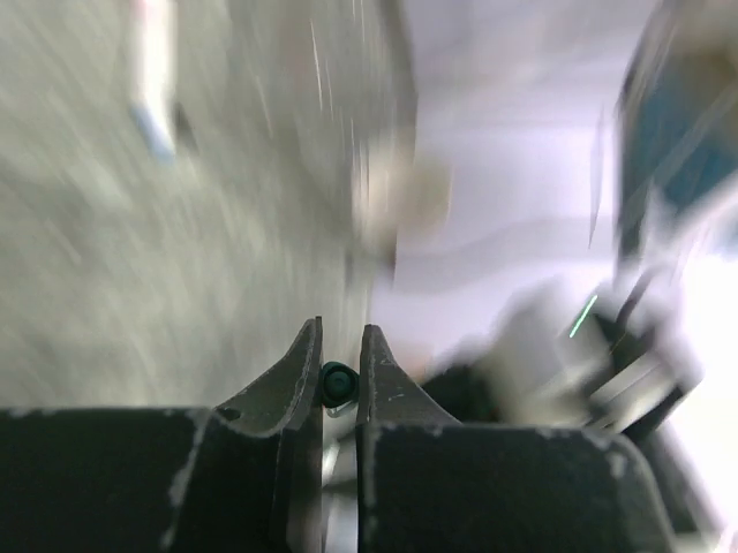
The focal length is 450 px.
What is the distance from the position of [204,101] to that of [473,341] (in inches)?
22.95

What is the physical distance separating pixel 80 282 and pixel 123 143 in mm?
78

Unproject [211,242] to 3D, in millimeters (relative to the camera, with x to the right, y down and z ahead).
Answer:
(-111, -26, 322)

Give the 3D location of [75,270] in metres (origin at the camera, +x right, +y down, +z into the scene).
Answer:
(-0.141, -0.005, 0.217)

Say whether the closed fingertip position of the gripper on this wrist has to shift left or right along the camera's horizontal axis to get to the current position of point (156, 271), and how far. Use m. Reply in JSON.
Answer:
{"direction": "left", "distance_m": 0.121}

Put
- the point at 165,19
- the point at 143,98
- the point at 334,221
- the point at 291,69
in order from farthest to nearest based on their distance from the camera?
the point at 334,221
the point at 291,69
the point at 165,19
the point at 143,98

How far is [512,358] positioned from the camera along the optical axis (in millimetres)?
215

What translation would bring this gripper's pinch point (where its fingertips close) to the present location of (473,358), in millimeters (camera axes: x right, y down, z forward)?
(58, 21, 73)

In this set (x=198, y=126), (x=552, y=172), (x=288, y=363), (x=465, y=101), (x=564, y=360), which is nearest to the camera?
(x=288, y=363)

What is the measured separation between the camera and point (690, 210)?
1.462 feet

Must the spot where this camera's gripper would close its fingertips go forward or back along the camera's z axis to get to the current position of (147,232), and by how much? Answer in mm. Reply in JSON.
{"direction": "forward", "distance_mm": 111}

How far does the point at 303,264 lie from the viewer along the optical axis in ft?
1.590

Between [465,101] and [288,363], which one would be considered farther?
[465,101]

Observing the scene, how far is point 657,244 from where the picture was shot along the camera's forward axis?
18.49 inches

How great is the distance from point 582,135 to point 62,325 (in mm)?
794

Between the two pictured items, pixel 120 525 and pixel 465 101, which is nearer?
pixel 120 525

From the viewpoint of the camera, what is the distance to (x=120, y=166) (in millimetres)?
238

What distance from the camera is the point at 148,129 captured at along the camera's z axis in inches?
10.01

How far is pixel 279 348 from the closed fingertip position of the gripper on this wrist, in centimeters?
30.9

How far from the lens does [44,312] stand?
0.203 meters

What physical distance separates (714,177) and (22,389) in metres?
0.532

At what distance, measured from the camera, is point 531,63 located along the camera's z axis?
72.9cm

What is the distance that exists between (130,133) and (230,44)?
0.125 meters

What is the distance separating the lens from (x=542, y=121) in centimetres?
78.2

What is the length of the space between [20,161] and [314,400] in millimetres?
178

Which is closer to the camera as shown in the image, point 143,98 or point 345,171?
point 143,98

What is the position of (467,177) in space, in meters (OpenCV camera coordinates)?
(0.178, -0.181, 0.802)
